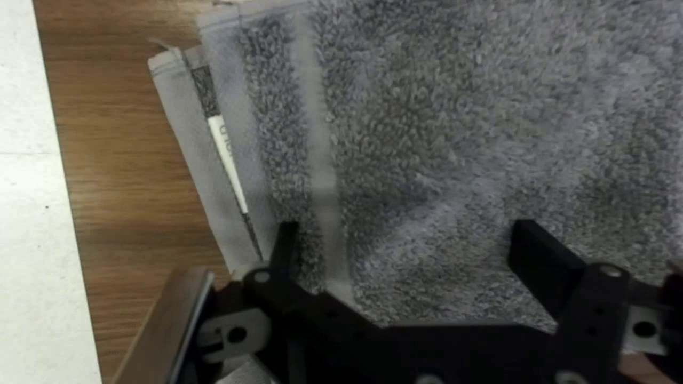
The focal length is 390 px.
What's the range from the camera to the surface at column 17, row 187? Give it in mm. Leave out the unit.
848

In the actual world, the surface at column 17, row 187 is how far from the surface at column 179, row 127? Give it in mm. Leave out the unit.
938

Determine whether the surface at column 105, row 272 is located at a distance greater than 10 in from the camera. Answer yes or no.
No.

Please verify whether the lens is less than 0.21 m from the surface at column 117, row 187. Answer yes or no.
Yes.

